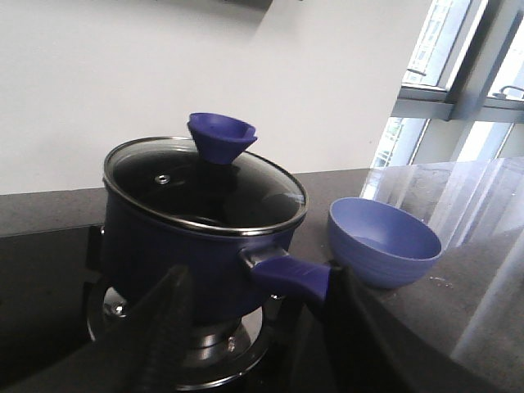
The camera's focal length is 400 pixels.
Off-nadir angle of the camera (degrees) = 64
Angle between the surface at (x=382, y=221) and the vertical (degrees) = 19
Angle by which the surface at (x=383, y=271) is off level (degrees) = 76
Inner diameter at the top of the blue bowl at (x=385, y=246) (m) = 0.140
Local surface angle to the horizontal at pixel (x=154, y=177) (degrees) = 10
